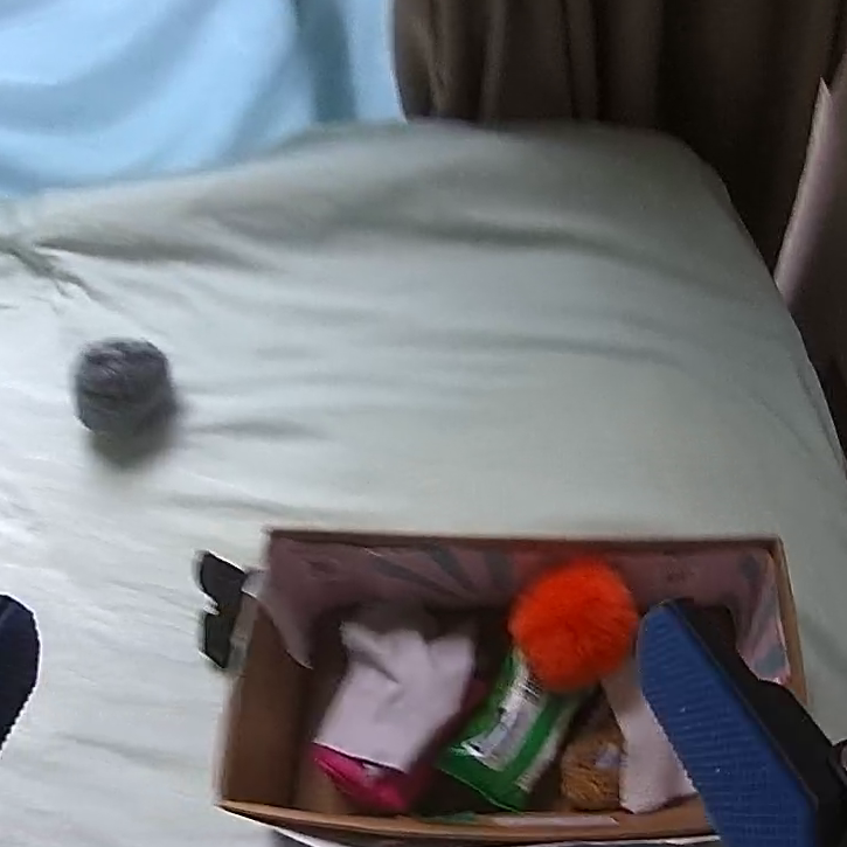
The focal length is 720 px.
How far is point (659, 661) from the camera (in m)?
0.101
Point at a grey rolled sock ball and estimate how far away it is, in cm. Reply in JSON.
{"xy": [122, 394], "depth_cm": 57.9}
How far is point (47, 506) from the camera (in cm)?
58.1
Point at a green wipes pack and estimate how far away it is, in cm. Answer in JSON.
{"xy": [506, 731], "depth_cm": 35.9}
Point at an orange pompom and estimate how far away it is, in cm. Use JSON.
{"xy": [574, 618], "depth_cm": 35.4}
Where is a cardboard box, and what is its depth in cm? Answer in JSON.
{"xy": [248, 724], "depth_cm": 36.6}
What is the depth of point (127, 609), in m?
0.513
